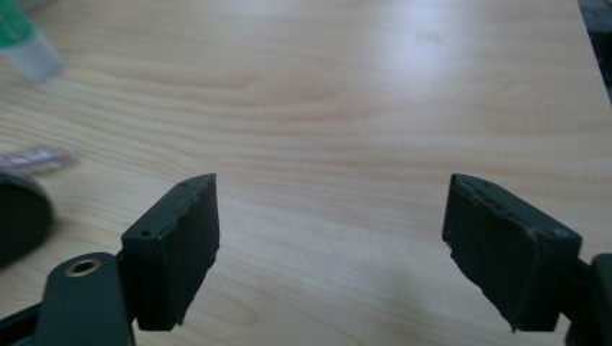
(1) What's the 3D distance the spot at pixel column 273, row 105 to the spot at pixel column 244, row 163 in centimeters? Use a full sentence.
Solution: The distance from the spot at pixel column 273, row 105 to the spot at pixel column 244, row 163 is 4 cm.
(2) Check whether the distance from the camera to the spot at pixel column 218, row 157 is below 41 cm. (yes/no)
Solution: Yes.
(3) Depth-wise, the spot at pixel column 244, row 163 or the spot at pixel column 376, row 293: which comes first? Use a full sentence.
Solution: Between the spot at pixel column 376, row 293 and the spot at pixel column 244, row 163, the nearer to the camera turns out to be the spot at pixel column 376, row 293.
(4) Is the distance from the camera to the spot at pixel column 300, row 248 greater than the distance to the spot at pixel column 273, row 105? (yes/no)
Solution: No.
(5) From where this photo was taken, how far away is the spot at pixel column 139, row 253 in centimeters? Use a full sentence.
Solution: From the viewpoint of this photo, the spot at pixel column 139, row 253 is 6 cm away.
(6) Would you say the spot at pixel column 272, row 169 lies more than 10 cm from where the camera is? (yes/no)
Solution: Yes.
